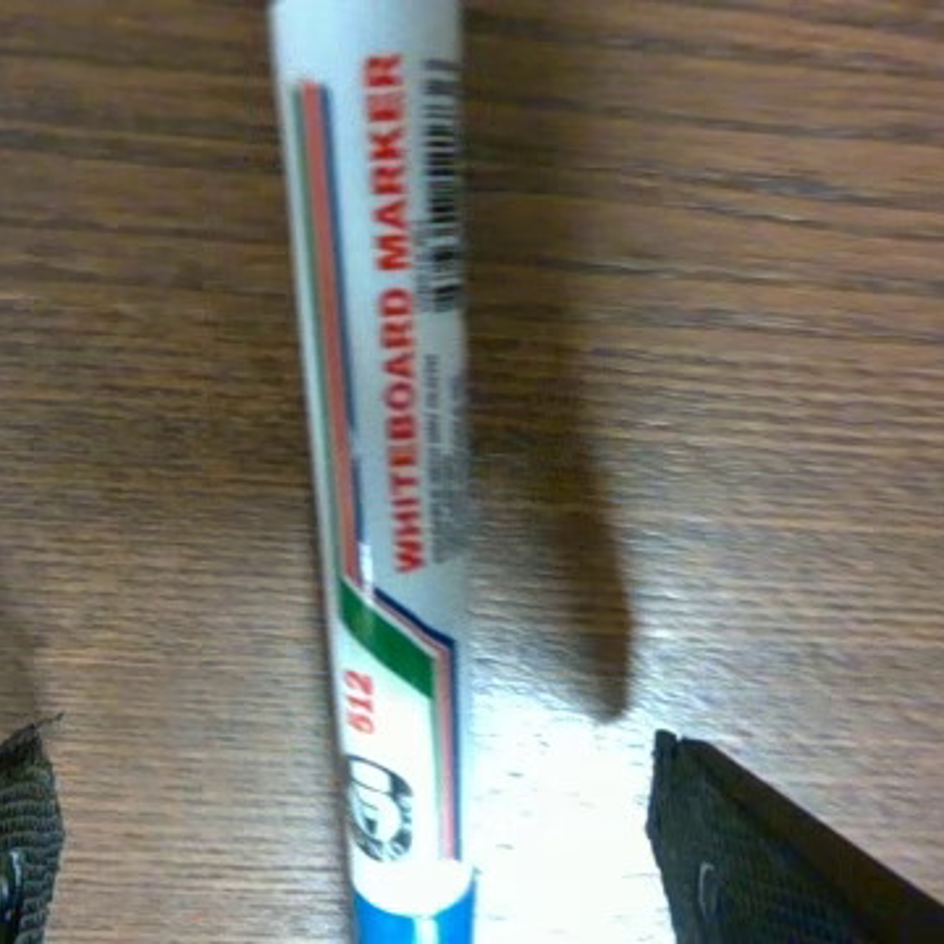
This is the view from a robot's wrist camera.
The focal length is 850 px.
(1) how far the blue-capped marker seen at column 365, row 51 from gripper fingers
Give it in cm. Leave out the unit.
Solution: 7.3
